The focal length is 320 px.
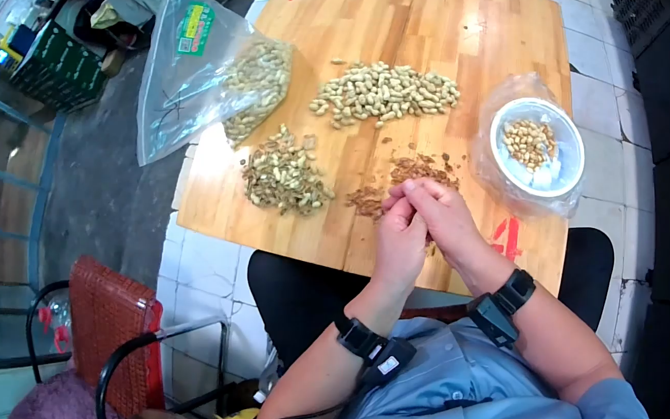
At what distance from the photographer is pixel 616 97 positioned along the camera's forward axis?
1.023 meters

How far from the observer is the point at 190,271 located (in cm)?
131.0

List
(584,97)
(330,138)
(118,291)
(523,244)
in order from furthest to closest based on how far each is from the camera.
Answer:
(584,97), (118,291), (330,138), (523,244)

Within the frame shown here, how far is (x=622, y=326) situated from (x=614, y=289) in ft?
0.560

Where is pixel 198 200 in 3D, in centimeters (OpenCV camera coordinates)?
(-30.3, -2.2, 65.3)

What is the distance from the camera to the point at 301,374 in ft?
1.145

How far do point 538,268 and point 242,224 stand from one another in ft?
1.840

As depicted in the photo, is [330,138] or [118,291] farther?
[118,291]

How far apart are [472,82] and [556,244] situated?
0.361m

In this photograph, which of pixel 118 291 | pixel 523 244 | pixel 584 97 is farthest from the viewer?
pixel 584 97

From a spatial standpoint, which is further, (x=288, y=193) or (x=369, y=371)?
(x=288, y=193)

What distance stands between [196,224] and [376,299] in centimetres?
44.9

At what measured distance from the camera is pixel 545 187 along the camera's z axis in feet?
1.477

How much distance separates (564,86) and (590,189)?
73.5 cm

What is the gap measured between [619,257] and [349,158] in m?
1.174

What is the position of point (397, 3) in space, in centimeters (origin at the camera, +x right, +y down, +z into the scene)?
(12.9, -50.6, 64.3)

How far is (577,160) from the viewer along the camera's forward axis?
0.414 metres

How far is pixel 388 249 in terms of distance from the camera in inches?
14.83

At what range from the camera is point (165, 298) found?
4.370 ft

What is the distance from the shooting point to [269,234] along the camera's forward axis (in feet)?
1.946

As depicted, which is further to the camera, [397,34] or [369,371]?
[397,34]

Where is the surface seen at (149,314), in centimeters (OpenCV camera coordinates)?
(-55.6, 28.8, 77.4)

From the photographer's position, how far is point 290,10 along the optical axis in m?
0.713
